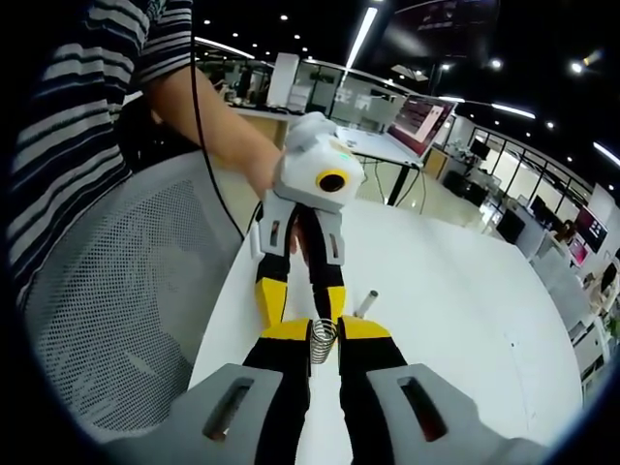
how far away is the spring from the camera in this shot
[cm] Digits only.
11
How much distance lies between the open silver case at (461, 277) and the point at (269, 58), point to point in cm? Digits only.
not found
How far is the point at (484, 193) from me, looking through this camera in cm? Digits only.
376
